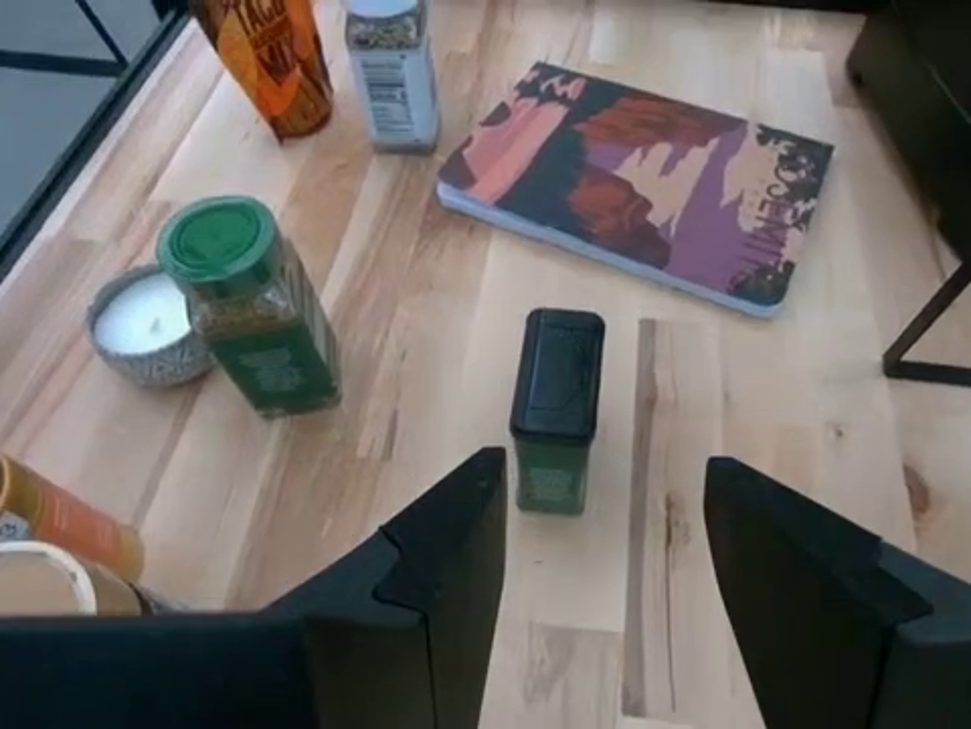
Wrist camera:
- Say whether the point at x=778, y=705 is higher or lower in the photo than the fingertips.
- Lower.
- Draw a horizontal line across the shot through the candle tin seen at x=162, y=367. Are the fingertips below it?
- Yes.
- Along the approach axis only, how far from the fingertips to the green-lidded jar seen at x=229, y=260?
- Roughly 14.8 centimetres.
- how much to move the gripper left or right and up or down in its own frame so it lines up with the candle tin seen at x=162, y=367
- 20.1 centimetres left and 5.5 centimetres down.
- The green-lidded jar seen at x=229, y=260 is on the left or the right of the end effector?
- Left.
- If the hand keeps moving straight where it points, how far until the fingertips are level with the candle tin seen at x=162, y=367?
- Roughly 20.1 centimetres.
